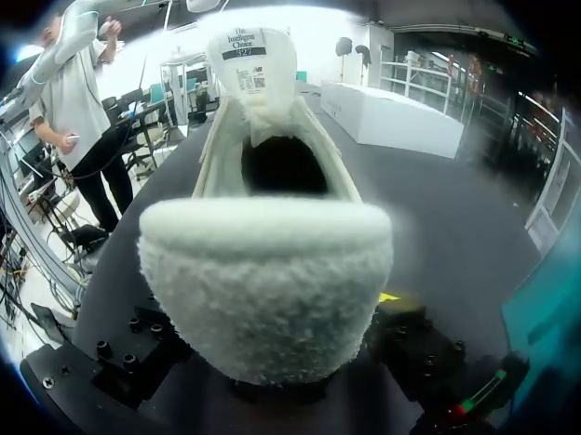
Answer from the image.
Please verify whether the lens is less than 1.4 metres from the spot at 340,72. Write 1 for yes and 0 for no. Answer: 0
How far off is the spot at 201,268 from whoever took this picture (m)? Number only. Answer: 0.036
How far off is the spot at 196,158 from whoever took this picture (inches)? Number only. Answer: 11.7
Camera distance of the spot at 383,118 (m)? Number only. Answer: 0.305
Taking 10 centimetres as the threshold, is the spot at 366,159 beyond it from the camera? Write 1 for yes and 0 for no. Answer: 1
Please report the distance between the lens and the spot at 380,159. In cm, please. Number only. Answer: 29.6
